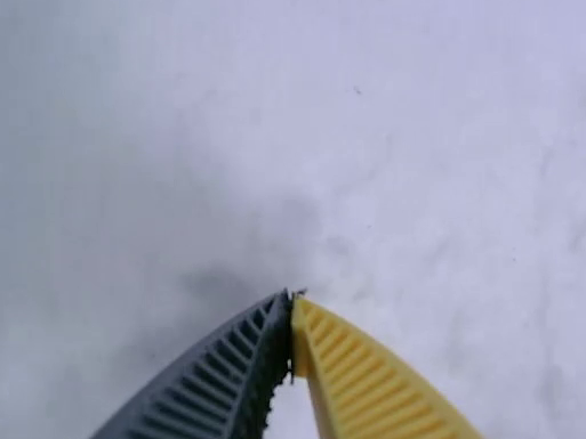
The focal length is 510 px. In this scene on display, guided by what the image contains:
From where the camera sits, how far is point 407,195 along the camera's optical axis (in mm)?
134

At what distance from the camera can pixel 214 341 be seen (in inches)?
4.17

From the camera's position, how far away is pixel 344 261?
0.447 ft

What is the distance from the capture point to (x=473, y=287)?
135 millimetres

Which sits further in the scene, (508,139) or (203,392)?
(508,139)

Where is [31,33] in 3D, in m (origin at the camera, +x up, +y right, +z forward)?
(0.048, -0.067, 0.138)

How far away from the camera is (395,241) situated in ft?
0.44

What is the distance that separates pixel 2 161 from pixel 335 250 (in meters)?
0.09

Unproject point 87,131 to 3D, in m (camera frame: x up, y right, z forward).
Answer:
(0.023, -0.054, 0.138)

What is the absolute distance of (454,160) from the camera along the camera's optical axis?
0.436 feet

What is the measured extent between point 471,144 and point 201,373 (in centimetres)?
8.7

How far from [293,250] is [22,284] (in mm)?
73

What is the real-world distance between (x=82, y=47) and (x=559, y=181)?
128mm

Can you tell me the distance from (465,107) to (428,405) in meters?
0.08

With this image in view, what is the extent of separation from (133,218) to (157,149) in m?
0.02

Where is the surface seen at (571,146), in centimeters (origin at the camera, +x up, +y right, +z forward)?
(1.9, 7.3, 13.1)

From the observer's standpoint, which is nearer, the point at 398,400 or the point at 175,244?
the point at 398,400

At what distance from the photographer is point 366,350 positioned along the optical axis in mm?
106

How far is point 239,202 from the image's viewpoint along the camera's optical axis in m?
0.14

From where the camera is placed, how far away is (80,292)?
14.2 centimetres
